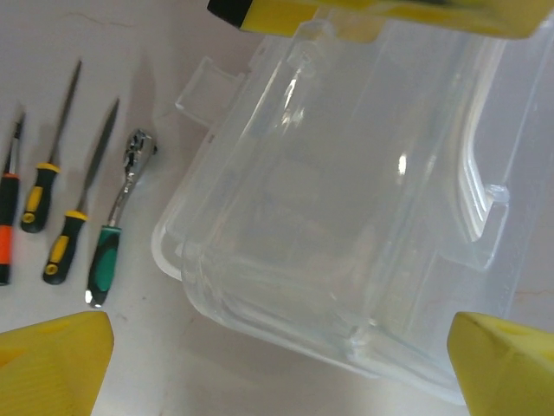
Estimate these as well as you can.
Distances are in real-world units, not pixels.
Between the spot at pixel 331,352 and the spot at pixel 218,208, the distance is 14.9 centimeters.
The spot at pixel 95,113 lies at roughly 31.8 centimeters from the camera.
The depth of the spot at pixel 478,309 is 27.5 centimeters.
The spot at pixel 342,368 lies at roughly 26.5 centimeters from the camera.
distance from the spot at pixel 336,319 to the spot at pixel 80,276 is roughly 21.3 centimeters
The distance from the camera to the spot at pixel 331,352 comes out to 26.6 centimeters.
Relative to the camera, the spot at pixel 80,276 sits at a depth of 28.0 centimeters.
